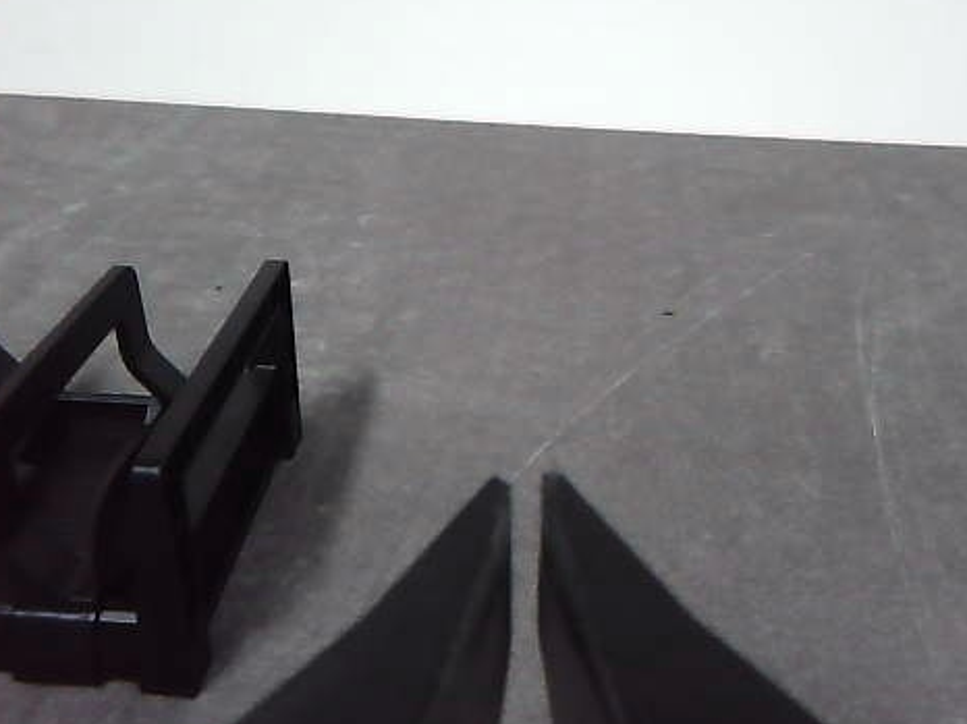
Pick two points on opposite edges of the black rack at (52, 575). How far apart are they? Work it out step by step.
Actual span ≈ 10.8 cm
Edges: (67, 682), (72, 310)
Apparent span = √((72 - 67)² + (682 - 310)²) = 372 px
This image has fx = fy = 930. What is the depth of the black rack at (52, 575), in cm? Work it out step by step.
Distance = focal length · actual span / apparent span = 930 · 10.8 / 372 = 27.0 cm
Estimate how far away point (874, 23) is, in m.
0.686
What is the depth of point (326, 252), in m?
0.509
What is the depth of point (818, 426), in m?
0.386
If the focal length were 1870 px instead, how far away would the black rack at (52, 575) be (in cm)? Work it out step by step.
Distance = focal length · actual span / apparent span = 1870 · 10.8 / 372 = 54.3 cm
